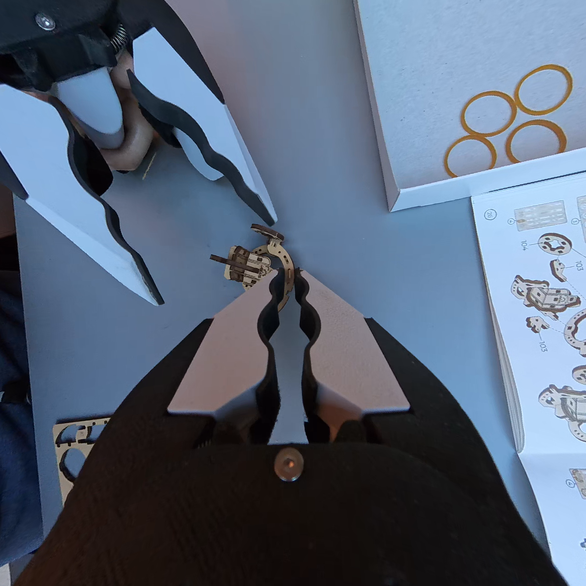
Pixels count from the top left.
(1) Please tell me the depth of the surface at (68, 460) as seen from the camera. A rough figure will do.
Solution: 8 in
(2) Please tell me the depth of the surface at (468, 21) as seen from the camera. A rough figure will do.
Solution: 6 in
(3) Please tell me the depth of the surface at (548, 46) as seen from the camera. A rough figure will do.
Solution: 6 in
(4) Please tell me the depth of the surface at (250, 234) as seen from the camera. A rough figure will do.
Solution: 7 in
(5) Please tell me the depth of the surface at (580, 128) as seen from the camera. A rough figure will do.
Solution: 5 in
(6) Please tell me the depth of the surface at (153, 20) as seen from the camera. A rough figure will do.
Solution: 4 in
